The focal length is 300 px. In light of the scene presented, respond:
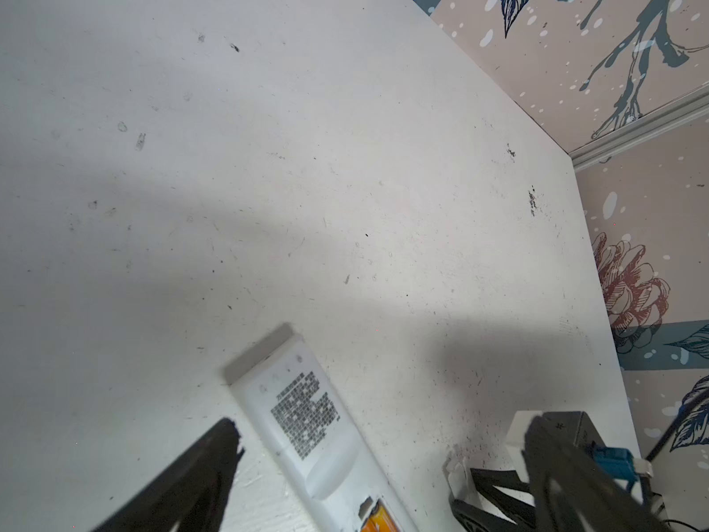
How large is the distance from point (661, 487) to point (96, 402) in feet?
2.934

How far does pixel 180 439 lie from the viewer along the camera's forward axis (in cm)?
16.8

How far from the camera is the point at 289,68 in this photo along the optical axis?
26.7 cm

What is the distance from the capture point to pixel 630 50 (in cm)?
51.3

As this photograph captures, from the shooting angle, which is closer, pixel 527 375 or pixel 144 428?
pixel 144 428

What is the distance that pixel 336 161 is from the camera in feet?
0.898

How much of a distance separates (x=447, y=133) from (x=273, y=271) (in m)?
0.310

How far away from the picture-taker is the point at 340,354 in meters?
0.232

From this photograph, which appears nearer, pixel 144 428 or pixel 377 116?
pixel 144 428

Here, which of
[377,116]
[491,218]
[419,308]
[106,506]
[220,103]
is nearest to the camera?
[106,506]

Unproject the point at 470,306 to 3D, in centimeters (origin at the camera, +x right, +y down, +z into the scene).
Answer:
(13.6, 4.4, 33.7)

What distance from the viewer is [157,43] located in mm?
208

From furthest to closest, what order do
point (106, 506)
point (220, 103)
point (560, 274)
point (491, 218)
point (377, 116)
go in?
point (560, 274) → point (491, 218) → point (377, 116) → point (220, 103) → point (106, 506)

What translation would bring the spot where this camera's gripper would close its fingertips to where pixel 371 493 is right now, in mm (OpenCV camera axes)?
(5, 91, 105)

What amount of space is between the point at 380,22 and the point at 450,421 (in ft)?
1.425

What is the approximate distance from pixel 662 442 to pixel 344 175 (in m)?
0.794

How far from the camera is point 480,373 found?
0.320 m

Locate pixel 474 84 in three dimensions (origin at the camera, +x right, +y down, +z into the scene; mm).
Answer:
(206, -289, 487)

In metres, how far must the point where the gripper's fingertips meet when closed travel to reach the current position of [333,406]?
0.113

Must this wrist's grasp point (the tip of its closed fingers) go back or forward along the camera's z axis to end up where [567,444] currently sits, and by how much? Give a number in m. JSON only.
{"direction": "back", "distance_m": 0.019}

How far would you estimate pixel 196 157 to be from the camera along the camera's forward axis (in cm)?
20.6

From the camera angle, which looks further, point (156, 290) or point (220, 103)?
point (220, 103)

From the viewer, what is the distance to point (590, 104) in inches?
24.41

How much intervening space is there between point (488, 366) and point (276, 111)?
0.321 meters

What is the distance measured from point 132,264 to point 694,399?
2.882ft

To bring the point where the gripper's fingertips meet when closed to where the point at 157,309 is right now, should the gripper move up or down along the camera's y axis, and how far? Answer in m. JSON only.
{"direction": "up", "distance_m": 0.027}

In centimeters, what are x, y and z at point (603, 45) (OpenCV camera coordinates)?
(46.5, -38.5, 51.0)
